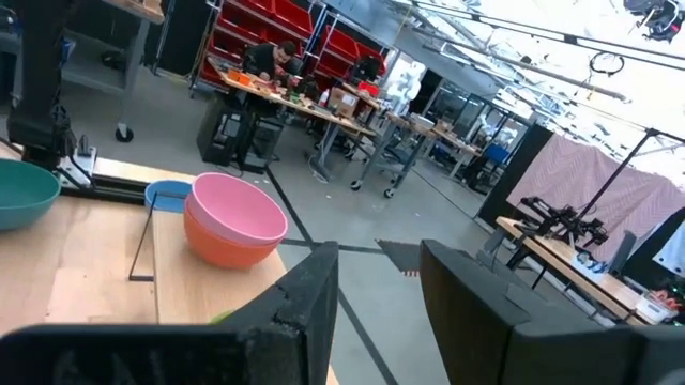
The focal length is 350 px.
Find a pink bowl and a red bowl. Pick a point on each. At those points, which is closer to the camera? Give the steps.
Pink bowl: pixel (231, 208), depth ~ 55.4 cm
Red bowl: pixel (227, 255), depth ~ 46.6 cm
Compare the depths: 46.6 < 55.4
Closer to the camera: red bowl
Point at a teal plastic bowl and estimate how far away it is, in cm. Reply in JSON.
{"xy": [29, 186], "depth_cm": 61.2}
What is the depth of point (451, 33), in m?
5.077
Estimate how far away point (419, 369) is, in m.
1.967
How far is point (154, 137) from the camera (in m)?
2.913
